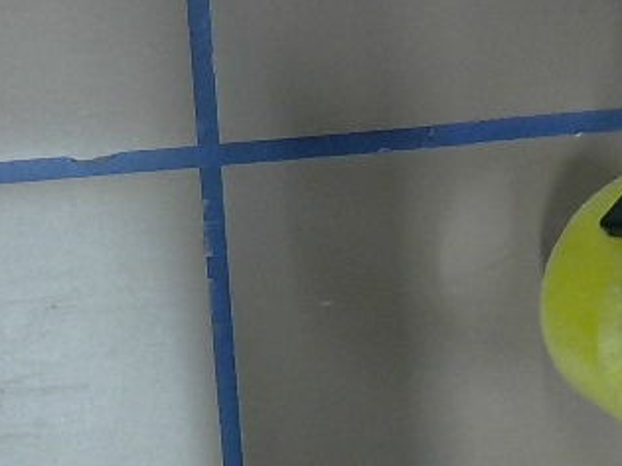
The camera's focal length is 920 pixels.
Question: does point <583, 273> sit further than 0.2 m away from the lens
Answer: yes

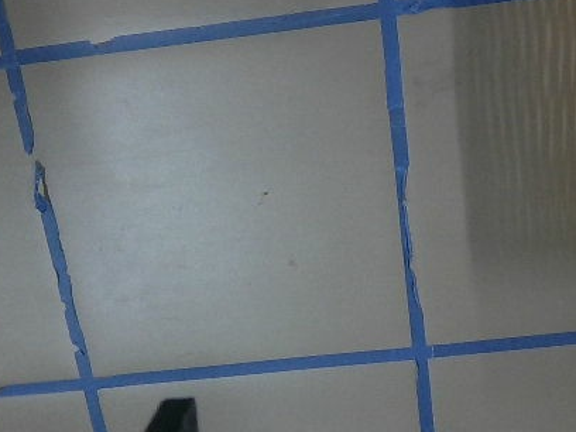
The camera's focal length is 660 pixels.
Question: does point <157, 254> sit further than 0.72 m away from the lens
Answer: no

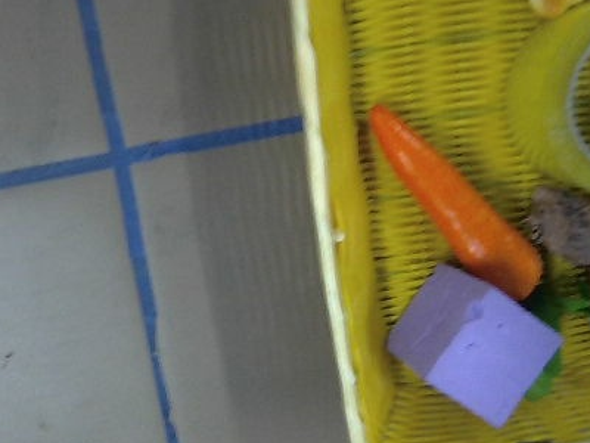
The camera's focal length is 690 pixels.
Question: does point <295, 265> sit further than 0.9 m away from the lens
Answer: no

